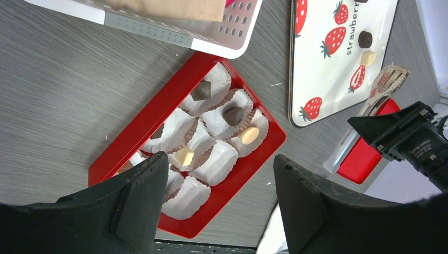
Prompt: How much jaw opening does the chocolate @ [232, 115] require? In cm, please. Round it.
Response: 3

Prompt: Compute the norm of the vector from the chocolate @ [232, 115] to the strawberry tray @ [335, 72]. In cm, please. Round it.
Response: 25

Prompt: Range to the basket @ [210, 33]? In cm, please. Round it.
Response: 30

